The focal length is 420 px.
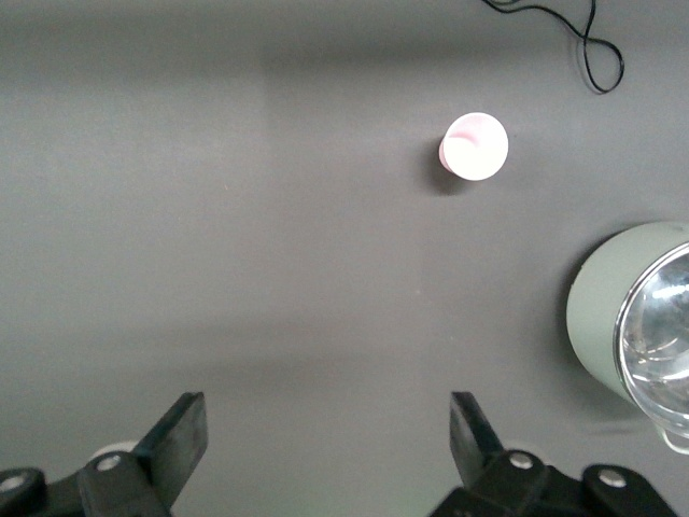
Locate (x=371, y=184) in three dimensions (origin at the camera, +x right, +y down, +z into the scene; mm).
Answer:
(34, -104, 576)

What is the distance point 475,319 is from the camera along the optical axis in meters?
0.603

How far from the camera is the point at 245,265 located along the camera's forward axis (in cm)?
59.8

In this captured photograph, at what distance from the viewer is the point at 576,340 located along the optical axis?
570 millimetres

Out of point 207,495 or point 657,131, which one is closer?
point 657,131

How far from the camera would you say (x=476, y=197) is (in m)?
0.576

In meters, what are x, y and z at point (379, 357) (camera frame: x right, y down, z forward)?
(0.047, 0.143, 0.616)

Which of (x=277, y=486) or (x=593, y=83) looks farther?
(x=277, y=486)

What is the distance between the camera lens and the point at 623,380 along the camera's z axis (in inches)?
18.93

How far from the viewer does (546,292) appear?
23.41 inches

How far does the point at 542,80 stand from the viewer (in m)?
0.550

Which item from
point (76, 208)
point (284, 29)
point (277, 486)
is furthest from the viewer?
point (277, 486)

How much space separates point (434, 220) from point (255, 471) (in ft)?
1.559

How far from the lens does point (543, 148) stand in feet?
1.849

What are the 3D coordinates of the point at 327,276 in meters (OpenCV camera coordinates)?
(-0.028, 0.023, 0.598)

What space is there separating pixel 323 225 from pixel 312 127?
0.134 m

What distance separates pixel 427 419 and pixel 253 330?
0.296 metres

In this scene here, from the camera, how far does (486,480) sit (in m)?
0.099

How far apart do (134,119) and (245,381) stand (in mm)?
407

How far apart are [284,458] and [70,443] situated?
33.9 cm

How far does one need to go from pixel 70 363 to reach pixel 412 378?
0.520 metres

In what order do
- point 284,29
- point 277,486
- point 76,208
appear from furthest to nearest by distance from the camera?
point 277,486
point 76,208
point 284,29
